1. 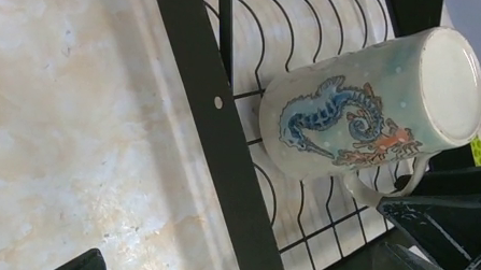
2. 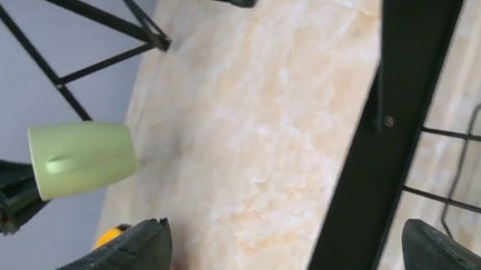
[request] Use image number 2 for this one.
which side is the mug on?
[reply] left
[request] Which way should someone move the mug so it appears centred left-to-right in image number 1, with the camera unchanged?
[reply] left
